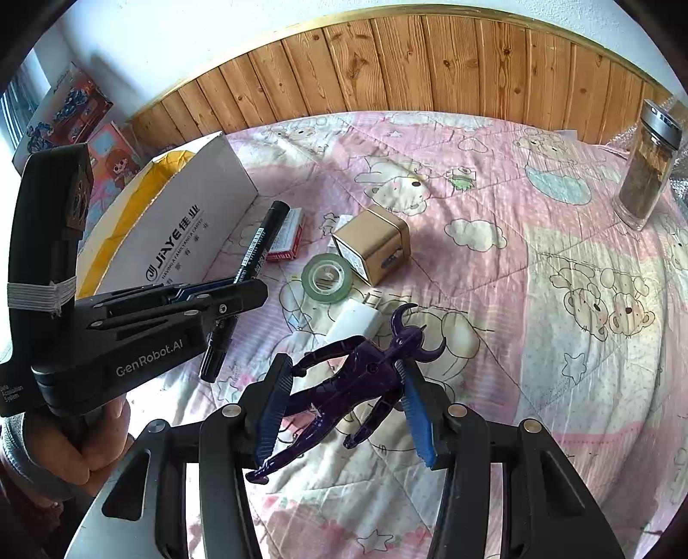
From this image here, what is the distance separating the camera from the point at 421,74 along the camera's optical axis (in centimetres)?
34.7

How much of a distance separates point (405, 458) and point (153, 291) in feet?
0.68

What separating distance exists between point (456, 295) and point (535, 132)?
1.296 ft

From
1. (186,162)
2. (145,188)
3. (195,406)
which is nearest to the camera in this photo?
(195,406)

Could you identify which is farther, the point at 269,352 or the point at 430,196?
the point at 430,196

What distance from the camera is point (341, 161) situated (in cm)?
36.1

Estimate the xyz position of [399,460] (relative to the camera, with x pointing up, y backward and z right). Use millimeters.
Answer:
(-123, -161, 41)

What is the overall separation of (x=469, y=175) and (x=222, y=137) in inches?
12.80

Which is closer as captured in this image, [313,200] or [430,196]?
[430,196]

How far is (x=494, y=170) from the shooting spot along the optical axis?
0.945ft

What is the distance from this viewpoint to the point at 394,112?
0.42m

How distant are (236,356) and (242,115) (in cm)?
60.5

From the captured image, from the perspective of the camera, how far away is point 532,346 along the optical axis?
17.5cm

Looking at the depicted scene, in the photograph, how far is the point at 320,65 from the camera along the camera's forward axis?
14.93 inches

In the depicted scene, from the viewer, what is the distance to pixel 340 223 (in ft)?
0.94

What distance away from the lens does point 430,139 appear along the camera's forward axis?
0.35 meters

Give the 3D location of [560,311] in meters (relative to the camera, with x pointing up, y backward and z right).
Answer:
(-0.018, -0.180, 0.196)
